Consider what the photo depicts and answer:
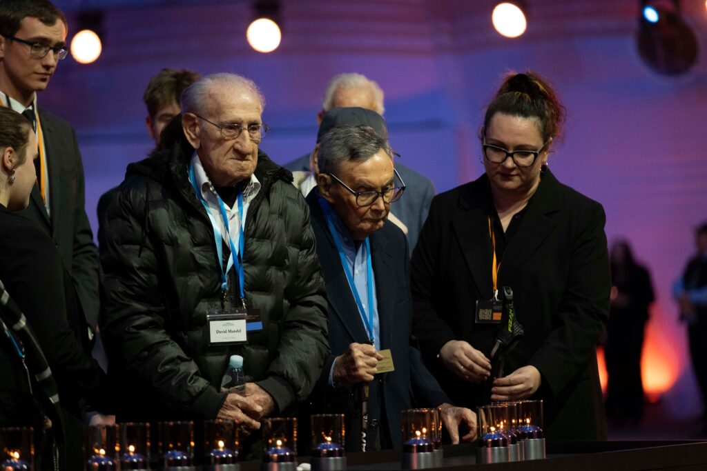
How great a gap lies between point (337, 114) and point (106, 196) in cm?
165

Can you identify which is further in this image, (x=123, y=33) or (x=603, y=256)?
(x=123, y=33)

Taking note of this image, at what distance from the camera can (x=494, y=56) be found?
55.7ft

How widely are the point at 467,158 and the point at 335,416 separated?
12693mm

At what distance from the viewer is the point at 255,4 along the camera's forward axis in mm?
13790

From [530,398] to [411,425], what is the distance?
166 centimetres

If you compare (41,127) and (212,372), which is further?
(41,127)

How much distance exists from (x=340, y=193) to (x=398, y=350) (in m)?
0.52

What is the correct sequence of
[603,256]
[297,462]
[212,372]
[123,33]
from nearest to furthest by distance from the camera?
[297,462]
[212,372]
[603,256]
[123,33]

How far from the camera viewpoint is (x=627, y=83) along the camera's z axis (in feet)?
55.1

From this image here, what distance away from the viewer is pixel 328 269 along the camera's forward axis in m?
5.71

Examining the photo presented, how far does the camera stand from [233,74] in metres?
5.62

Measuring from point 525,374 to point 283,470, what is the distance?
1944 millimetres

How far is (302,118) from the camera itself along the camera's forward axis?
1640 cm

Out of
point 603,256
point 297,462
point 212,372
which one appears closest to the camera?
point 297,462

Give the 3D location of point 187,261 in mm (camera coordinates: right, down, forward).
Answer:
(-464, 71, 5130)

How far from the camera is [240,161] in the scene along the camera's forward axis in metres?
5.29

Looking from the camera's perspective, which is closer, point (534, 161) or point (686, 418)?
point (534, 161)

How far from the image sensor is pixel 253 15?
1435 cm

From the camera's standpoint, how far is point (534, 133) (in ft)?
19.4

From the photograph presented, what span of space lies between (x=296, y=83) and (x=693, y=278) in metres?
3.91

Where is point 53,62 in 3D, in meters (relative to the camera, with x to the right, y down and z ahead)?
(-1.06, -0.61, 6.51)

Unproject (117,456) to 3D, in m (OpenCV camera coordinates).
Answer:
(-0.48, 0.45, 3.76)
